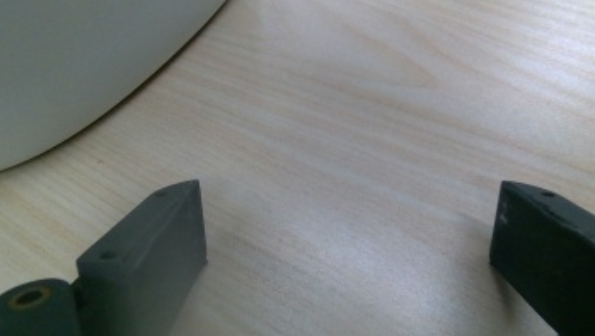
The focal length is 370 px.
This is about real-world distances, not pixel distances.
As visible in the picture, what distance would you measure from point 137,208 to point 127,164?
0.080m

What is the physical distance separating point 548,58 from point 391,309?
13.2cm

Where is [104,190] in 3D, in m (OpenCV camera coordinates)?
(-0.078, 0.009, 0.153)

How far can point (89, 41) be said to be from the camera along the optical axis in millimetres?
152

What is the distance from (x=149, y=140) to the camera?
0.531ft

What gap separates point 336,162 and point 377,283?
4.9cm

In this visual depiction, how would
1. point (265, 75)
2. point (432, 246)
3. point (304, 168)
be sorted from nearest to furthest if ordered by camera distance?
1. point (432, 246)
2. point (304, 168)
3. point (265, 75)

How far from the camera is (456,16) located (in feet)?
0.585

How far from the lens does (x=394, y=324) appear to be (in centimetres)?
11.5

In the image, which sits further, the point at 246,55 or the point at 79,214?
the point at 246,55

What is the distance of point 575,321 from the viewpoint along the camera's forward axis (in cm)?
6.9

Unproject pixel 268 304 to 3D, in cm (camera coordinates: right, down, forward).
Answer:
(-1.0, 4.5, 12.2)

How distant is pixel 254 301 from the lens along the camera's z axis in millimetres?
123

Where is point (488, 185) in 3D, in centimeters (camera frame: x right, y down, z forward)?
(7.2, 0.6, 13.5)

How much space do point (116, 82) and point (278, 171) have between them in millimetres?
86

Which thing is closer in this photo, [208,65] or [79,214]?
[79,214]

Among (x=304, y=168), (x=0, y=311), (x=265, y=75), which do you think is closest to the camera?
(x=0, y=311)

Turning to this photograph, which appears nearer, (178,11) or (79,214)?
(79,214)

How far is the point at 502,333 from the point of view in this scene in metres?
0.111

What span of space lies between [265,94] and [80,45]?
0.074 m

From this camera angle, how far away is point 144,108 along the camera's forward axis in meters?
0.171

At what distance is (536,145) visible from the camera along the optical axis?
14.1 cm

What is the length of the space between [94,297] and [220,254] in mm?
67
